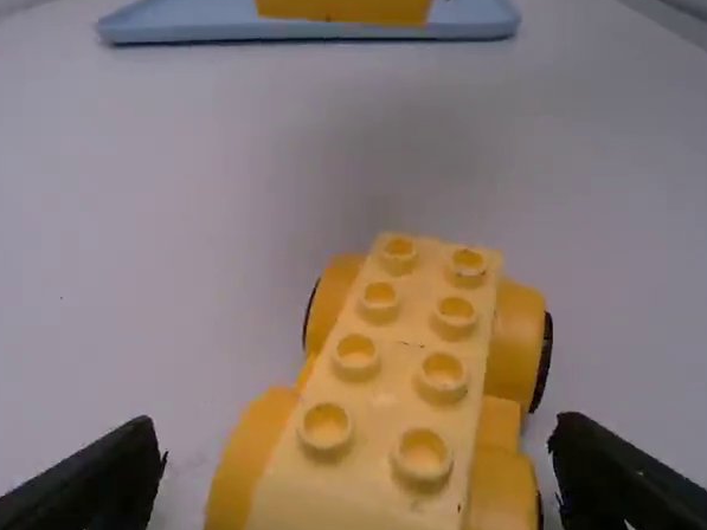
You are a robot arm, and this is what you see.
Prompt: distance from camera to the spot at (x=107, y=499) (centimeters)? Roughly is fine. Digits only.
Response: 7

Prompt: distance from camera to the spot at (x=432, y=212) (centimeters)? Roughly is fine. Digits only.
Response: 20

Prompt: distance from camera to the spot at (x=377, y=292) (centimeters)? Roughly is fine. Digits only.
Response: 10

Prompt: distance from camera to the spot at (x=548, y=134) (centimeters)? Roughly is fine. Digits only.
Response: 26

